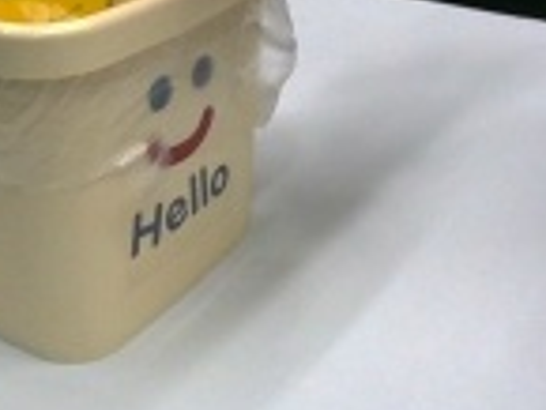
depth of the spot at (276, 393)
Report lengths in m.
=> 0.326
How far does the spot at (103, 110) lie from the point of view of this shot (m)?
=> 0.283
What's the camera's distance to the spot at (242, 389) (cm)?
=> 32.7
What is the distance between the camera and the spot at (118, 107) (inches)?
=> 11.3
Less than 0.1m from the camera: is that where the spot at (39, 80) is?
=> No.
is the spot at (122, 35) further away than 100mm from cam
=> Yes.
